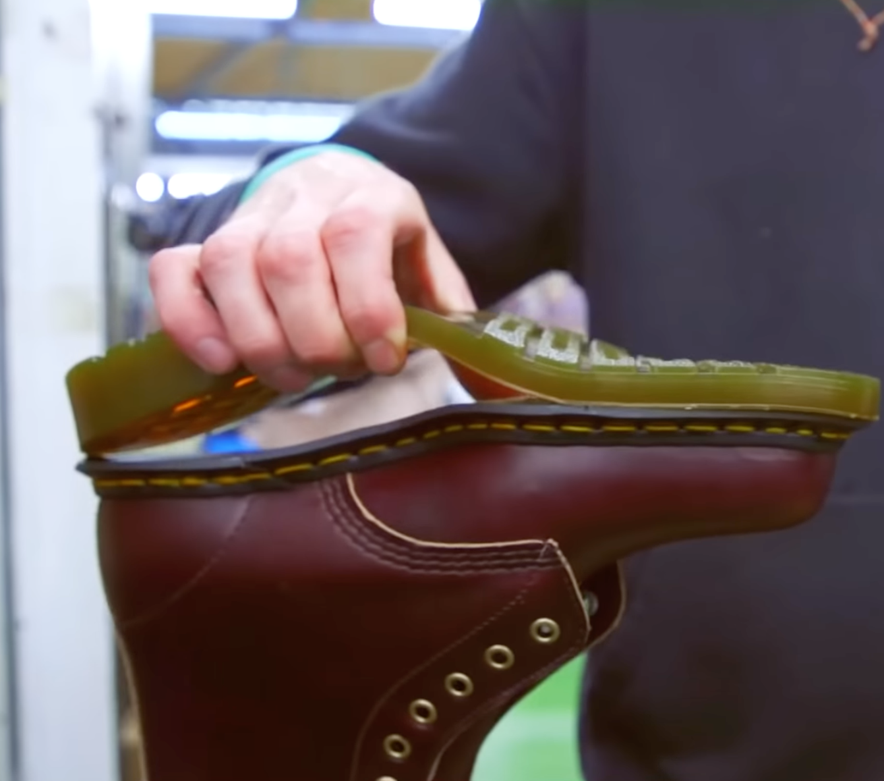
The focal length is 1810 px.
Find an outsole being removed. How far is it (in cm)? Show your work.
Position in the image: (482, 363)
Opposite edges: (73, 388), (878, 382)
Size in pixels = √((878 − 73)² + (388 − 382)²) = 805 px
True size ≈ 29.2 cm
Depth = focal length × true size ÷ size in pixels = 1810 × 29.2 ÷ 805 = 65.7 cm
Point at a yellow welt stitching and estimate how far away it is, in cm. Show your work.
Position in the image: (432, 434)
Opposite edges: (93, 481), (846, 434)
Size in pixels = √((846 − 93)² + (481 − 434)²) = 754 px
True size ≈ 27.3 cm
Depth = focal length × true size ÷ size in pixels = 1810 × 27.3 ÷ 754 = 65.5 cm
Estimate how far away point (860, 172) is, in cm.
85.0
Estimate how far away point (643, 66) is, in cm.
90.5
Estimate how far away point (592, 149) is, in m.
0.921
